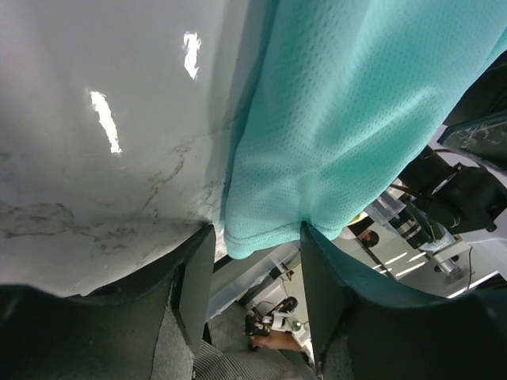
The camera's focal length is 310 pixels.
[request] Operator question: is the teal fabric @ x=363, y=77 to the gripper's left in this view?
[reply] no
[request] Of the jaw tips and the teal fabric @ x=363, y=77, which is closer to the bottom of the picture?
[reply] the jaw tips
